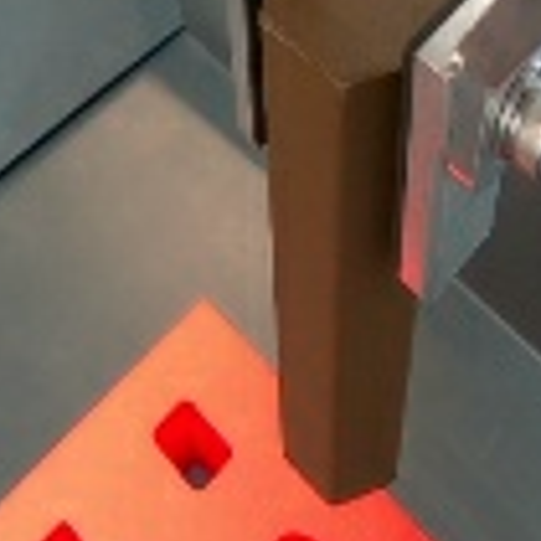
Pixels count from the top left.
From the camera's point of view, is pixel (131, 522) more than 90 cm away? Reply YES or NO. NO.
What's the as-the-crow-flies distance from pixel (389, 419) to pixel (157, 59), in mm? 443 mm.
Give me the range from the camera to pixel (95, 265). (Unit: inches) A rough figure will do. 20 in.
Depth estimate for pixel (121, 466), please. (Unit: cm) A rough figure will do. 38 cm.
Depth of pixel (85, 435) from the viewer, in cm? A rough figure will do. 39 cm.
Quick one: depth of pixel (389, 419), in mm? 185 mm.
